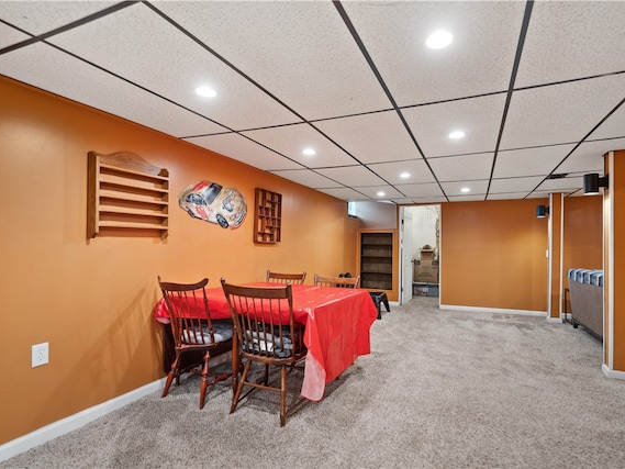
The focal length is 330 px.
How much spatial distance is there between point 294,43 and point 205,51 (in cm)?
43

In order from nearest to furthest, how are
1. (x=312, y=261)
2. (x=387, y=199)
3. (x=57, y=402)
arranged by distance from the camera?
(x=57, y=402)
(x=312, y=261)
(x=387, y=199)

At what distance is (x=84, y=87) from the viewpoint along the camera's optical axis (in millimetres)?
2011

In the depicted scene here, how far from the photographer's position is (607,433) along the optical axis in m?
2.07

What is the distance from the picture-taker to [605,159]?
3.15 meters

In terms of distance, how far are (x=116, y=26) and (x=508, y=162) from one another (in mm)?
3476

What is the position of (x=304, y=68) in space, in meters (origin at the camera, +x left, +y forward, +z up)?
(0.04, 1.72, 0.85)

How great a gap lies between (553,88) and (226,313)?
2.58 metres

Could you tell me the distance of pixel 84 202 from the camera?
7.56 feet

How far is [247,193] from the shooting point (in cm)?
380

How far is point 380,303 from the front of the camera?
622 centimetres

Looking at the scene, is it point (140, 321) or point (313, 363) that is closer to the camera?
point (313, 363)

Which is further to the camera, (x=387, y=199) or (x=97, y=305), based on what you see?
(x=387, y=199)

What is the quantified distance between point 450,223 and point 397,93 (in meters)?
5.21

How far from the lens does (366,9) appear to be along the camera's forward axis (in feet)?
4.14

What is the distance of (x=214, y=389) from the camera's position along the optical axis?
2.79 meters

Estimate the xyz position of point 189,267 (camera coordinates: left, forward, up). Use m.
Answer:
(1.11, 3.09, -0.30)

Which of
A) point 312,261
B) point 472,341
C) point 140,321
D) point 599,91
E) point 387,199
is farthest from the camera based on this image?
point 387,199

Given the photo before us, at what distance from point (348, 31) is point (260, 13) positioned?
365mm

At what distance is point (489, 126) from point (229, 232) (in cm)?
256

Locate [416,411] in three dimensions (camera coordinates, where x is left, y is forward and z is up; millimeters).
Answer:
(-764, 2407, -1290)

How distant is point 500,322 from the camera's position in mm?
5319

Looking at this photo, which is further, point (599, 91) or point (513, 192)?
point (513, 192)
